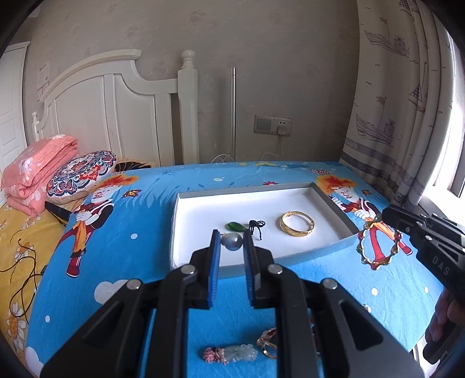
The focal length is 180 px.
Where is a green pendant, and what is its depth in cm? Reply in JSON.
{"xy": [234, 226], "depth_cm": 28.9}
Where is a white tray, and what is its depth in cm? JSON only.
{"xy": [337, 212], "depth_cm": 30.0}
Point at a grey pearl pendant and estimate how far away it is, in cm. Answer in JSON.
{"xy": [232, 241], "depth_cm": 11.7}
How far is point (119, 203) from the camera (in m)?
0.341
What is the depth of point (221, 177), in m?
0.452
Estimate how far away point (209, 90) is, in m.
0.726
